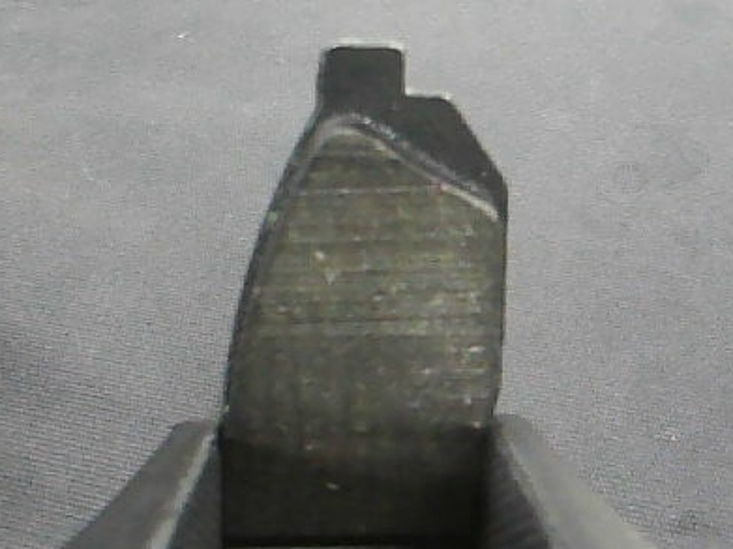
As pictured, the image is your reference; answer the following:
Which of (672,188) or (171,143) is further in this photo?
(171,143)

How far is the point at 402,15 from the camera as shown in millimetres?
626

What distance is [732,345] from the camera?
40.2cm

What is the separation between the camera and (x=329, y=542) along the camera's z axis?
0.116m

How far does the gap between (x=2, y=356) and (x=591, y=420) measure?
257 mm

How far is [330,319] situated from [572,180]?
1.306 ft

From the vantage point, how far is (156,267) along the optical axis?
0.453m

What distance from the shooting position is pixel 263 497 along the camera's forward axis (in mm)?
114

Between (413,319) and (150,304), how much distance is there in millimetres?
340

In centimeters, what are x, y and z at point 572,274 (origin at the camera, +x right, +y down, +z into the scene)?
(9.7, 0.0, 43.8)

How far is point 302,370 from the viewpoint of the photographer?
0.112m

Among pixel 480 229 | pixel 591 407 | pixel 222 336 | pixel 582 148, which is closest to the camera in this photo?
pixel 480 229

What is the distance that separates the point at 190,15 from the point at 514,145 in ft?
0.855

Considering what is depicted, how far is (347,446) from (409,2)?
1.861ft

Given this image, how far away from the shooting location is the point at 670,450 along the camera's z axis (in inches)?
14.41

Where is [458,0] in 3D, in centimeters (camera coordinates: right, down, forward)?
(6.3, -18.9, 63.9)

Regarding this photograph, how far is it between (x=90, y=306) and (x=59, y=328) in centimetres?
1.8

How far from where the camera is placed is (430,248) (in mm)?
110

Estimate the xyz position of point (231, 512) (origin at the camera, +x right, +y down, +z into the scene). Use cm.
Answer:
(-1.7, 2.9, 11.5)

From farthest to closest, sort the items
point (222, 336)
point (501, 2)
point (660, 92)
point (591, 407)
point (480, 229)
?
1. point (501, 2)
2. point (660, 92)
3. point (222, 336)
4. point (591, 407)
5. point (480, 229)

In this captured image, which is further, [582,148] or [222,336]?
[582,148]

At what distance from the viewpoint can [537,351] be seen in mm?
404

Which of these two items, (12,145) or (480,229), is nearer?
(480,229)
